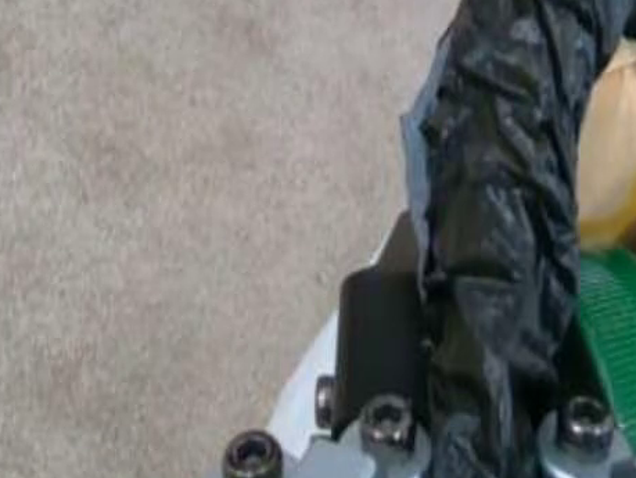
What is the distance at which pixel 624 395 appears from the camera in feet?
0.34

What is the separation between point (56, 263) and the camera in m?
0.51

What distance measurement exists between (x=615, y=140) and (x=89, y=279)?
440mm

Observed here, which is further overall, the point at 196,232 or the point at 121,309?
the point at 196,232

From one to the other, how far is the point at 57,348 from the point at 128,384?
0.05 m

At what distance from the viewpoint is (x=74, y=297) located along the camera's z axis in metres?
0.50

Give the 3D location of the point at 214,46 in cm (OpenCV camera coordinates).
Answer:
(-9.8, -13.9, 66.4)

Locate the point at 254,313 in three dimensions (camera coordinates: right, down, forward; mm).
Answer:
(-52, 47, 570)

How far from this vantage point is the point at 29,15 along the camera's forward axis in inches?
22.77

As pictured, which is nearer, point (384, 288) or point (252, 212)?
point (384, 288)

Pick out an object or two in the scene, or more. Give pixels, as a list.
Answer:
- black bag [492, 219]

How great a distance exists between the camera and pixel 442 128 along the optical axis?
0.339 ft

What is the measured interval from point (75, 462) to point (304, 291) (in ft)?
0.72

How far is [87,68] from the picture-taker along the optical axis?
585mm

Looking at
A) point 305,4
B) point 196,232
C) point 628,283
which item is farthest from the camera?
point 305,4

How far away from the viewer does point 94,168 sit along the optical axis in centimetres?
55.2

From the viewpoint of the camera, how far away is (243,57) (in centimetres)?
67.5

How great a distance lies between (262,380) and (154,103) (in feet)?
0.68
